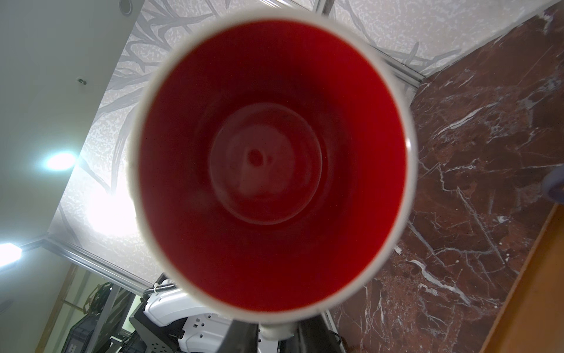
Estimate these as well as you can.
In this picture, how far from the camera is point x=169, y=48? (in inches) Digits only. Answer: 26.6
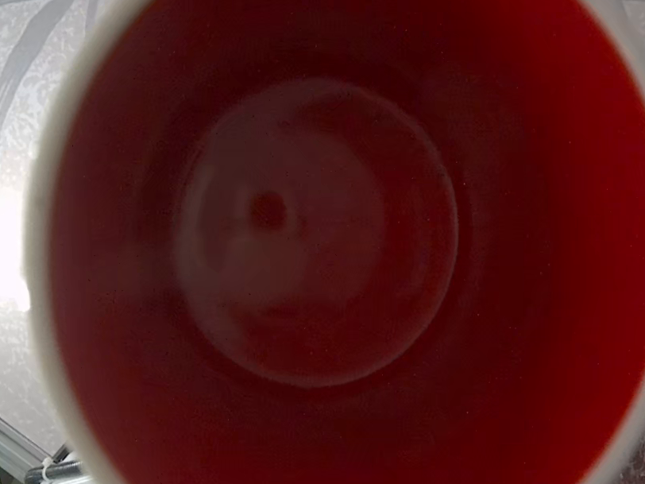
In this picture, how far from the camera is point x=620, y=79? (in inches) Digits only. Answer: 2.4
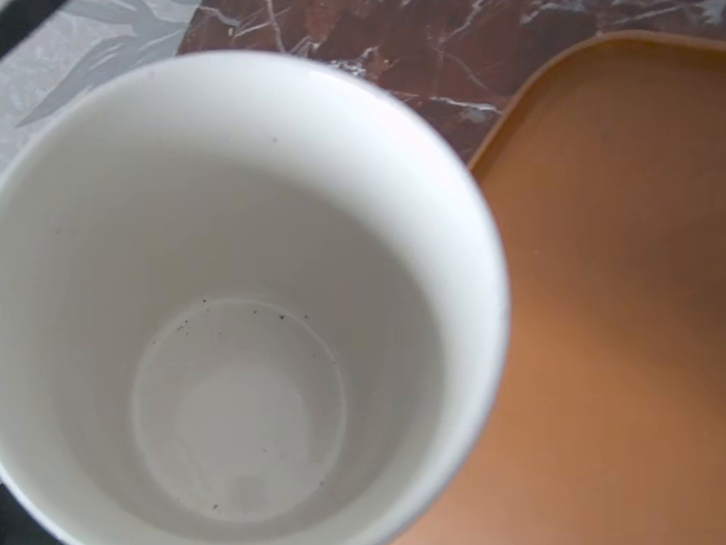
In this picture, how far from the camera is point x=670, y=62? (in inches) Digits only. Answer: 9.6
